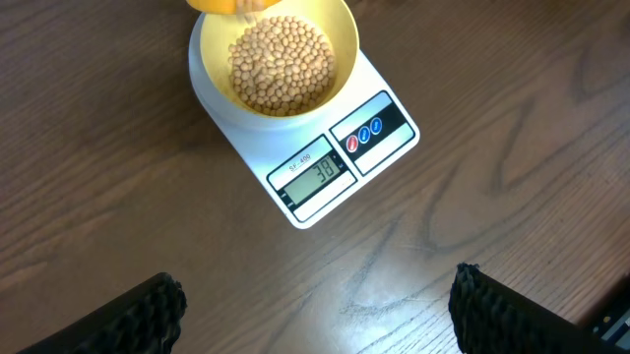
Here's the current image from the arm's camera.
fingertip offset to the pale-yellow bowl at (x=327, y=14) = right 8 mm, up 78 mm and forward 227 mm
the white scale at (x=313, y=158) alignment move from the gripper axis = left 4 mm and down 42 mm
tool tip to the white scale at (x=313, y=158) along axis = 202 mm
